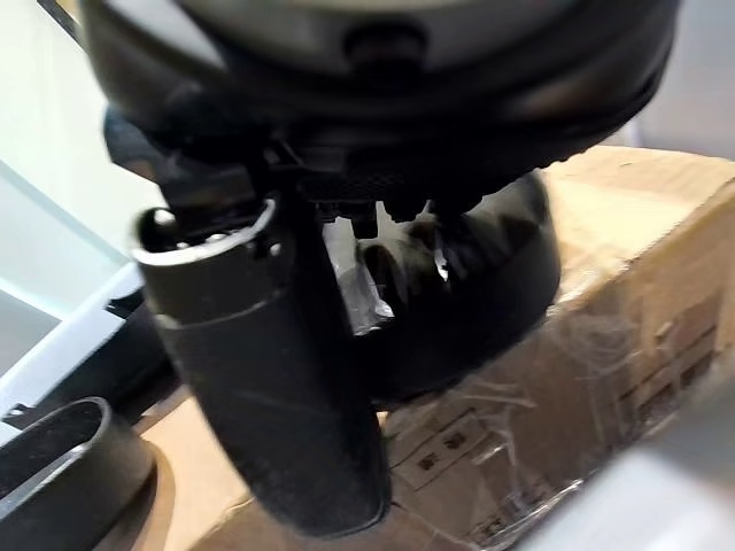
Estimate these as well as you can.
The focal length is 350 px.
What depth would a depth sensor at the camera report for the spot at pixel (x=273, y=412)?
3 in
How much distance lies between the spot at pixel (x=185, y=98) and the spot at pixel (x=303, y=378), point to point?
2 in
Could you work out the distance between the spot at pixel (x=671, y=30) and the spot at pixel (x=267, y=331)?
3 in
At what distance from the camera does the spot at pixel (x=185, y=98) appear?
2 in
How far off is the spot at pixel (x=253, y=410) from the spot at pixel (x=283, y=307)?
1 in
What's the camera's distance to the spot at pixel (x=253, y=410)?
3 in
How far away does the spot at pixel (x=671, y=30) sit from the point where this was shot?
2 in
